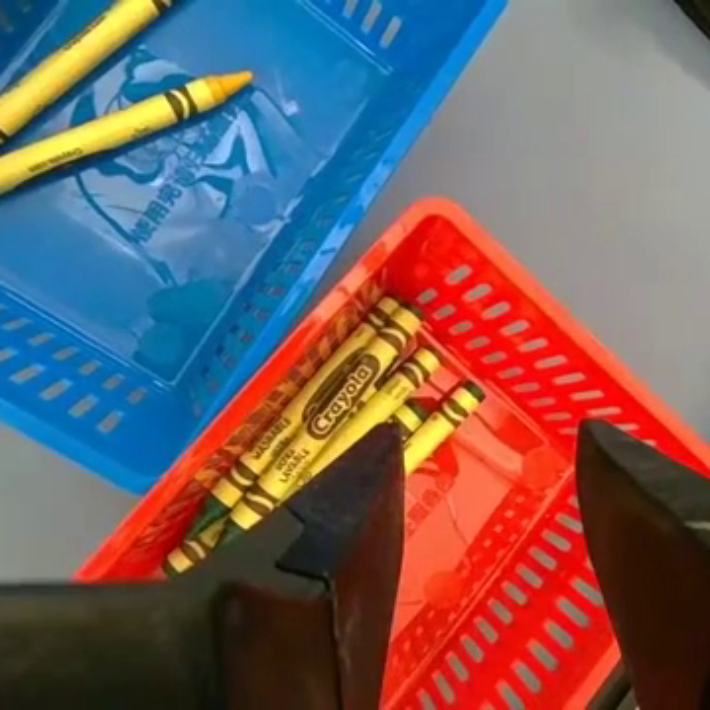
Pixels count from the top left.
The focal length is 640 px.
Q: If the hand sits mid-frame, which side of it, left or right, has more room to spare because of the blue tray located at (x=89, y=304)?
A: right
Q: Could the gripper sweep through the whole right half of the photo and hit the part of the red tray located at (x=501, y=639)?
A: yes
